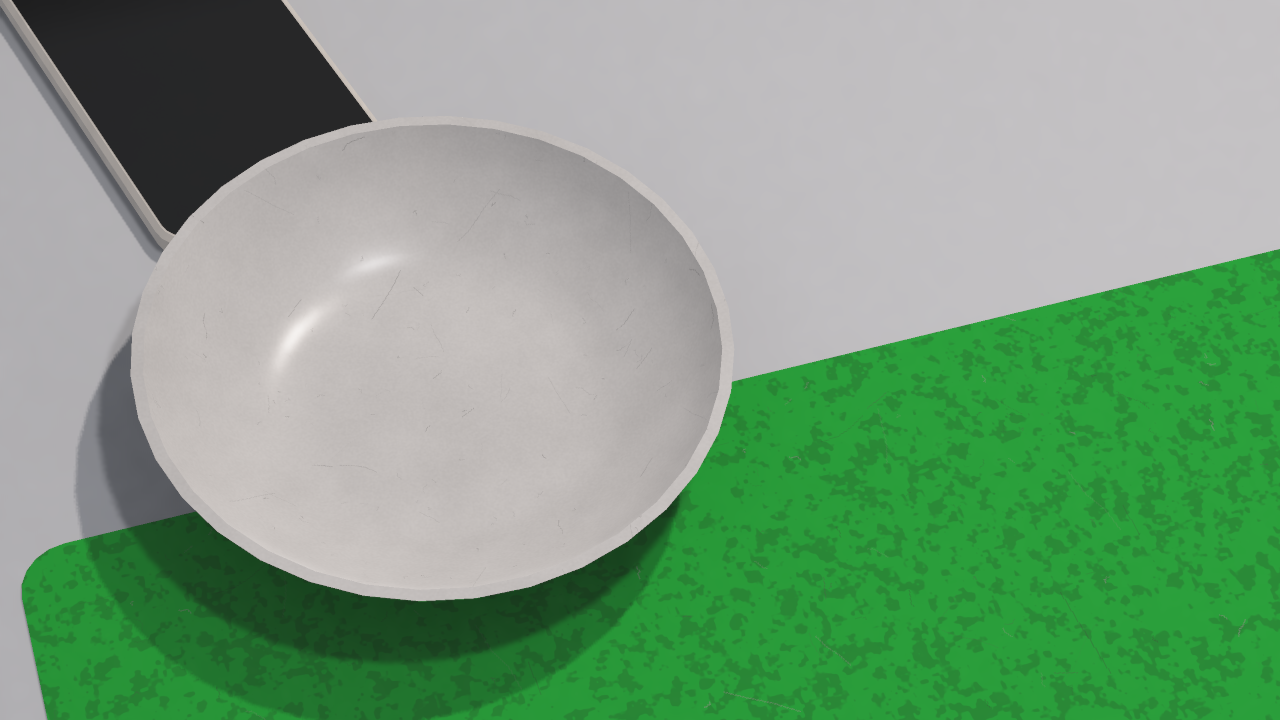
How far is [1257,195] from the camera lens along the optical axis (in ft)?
2.27

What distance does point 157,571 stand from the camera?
1.972ft

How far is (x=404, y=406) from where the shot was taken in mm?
629

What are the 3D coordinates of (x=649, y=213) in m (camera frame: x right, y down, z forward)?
(0.002, -0.038, 0.637)

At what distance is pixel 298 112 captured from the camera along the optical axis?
0.68 meters

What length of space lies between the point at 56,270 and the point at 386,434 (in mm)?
105

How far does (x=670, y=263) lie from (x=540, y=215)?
0.04m

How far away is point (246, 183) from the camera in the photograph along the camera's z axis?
2.080ft

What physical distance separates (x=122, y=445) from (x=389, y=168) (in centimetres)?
10.1

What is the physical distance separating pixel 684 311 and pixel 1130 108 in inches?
6.46

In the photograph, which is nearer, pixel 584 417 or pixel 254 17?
pixel 584 417

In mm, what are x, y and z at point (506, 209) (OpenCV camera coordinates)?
(-35, -40, 654)

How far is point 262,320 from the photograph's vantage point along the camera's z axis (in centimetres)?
63.6

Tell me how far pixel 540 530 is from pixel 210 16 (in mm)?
196

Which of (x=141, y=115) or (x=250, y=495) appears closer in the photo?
(x=250, y=495)

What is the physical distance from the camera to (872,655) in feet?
1.96

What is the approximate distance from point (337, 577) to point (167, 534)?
2.49 inches

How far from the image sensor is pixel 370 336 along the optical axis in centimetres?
64.1

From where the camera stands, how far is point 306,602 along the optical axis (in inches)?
23.54

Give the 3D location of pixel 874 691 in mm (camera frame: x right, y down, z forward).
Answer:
(56, 80, 591)
